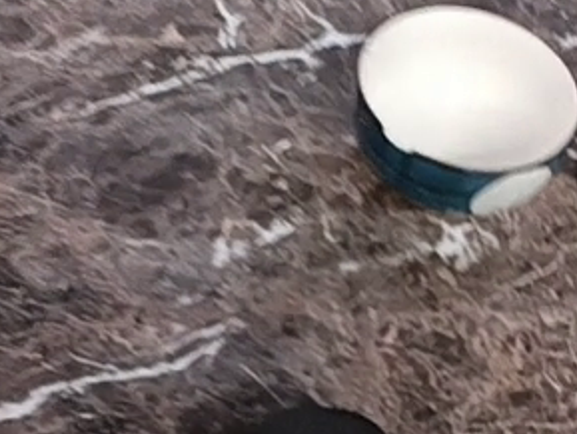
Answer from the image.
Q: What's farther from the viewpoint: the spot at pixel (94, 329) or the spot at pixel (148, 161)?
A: the spot at pixel (148, 161)
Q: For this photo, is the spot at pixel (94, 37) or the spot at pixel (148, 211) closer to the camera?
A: the spot at pixel (148, 211)
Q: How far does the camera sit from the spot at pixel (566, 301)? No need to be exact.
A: ~0.32 m
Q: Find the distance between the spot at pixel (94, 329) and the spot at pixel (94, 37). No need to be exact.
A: ~0.21 m
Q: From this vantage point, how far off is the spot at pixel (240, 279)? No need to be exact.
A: ~0.33 m
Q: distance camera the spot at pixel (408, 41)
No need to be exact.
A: ~0.34 m
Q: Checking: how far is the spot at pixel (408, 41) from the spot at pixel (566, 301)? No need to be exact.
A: ~0.16 m
